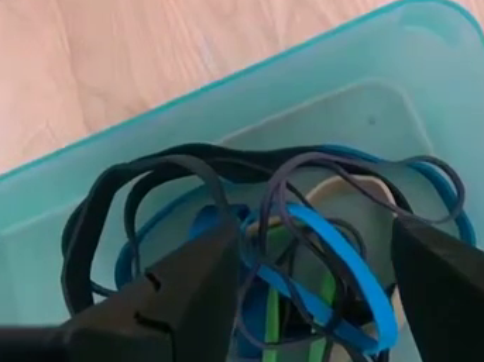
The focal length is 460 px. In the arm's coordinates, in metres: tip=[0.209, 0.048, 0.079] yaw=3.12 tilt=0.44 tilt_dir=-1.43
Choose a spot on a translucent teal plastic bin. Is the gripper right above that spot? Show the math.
Translucent teal plastic bin: pixel (388, 89)
Where the gripper would land: (315, 222)
Gap right in the picture ≈ 0.034 m
Gap up in the picture ≈ 0.056 m
Picture right, in the arm's axes = (cos(yaw), sin(yaw)) = (cos(3.12), sin(3.12)) = (-1.000, 0.022)
Picture up, in the arm's axes = (-sin(yaw), cos(yaw)) = (-0.022, -1.000)
Move = gap right × picture right + gap up × picture up = 0.034 × (-1.000, 0.022) + 0.056 × (-0.022, -1.000) = (-0.035, -0.055) m
Target = tip + move = (0.209, 0.048) + (-0.035, -0.055) = (0.174, -0.007) m
Length of the move = √((-0.035)² + (-0.055)²) = 0.065 m
Lined up (within 0.02 m)? 0.065 ≥ 0.02, so no
